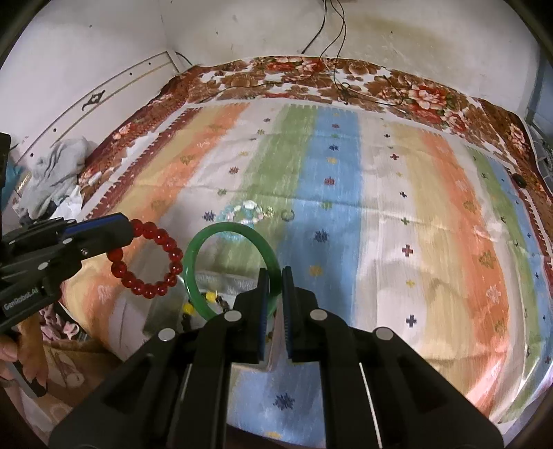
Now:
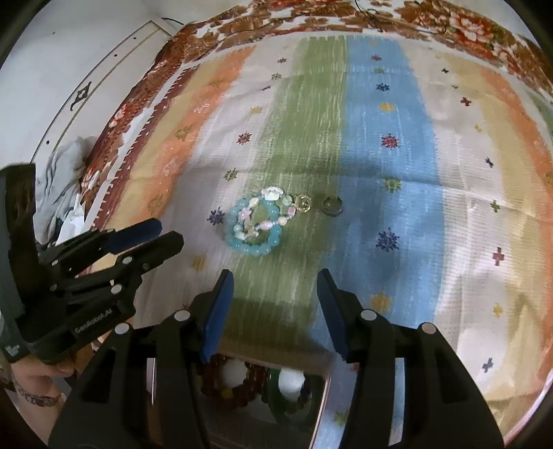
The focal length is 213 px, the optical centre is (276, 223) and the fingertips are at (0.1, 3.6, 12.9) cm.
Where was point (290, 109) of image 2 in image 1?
[268, 156]
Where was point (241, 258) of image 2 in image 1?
[224, 242]
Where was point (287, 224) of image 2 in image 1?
[257, 223]
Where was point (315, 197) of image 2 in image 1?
[277, 209]
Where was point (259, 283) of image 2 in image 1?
[235, 257]
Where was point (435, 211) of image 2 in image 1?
[355, 221]
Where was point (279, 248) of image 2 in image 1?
[250, 236]
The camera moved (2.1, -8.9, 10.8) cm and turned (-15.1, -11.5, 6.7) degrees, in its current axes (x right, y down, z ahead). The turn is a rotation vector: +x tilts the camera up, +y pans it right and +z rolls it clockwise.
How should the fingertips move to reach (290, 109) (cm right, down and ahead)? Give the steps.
Same point in image 1: (268, 156)
Lens distortion: too large to triangulate
Depth by eye ≈ 27.3 cm
Right of the camera ≈ 2.1 cm
Down from the camera ≈ -16.4 cm
Offset = (right, down, depth) − fingertips = (2.1, -16.4, 27.3) − (0.1, 3.6, 12.9) = (2.0, -20.0, 14.4) cm
Would closing now pinch that exact spot? no
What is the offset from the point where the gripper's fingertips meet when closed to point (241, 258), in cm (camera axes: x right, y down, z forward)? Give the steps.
Same point in image 1: (224, 242)
Lens distortion: small
With the camera's turn undone = (224, 242) rotated by (15.1, 11.5, -6.7) degrees = (267, 189)
Disparity in y = 189 − 258 = -69 px
Pixels from centre = 189 − 223 = -34 px
Depth = (focal length × move down − pixels from centre × move ahead) / disparity = (213 × (-8.9) − (-34) × 10.8) / (-69) = (-1895.7 − (-367.2)) / (-69) = -1528.5 / (-69) = 22.2 cm
Right of the camera = (x − centre x) × depth / focal length = (241 − 276) × 22.2 / 213 = -3.6 cm
Down from the camera = (y − centre y) × depth / focal length = (258 − 223) × 22.2 / 213 = 3.6 cm
Offset = (right, down, depth) − fingertips = (-3.6, 3.6, 22.2) − (0.1, 3.6, 12.9) = (-3.7, 0.0, 9.3) cm
Would closing now pinch that exact spot? no
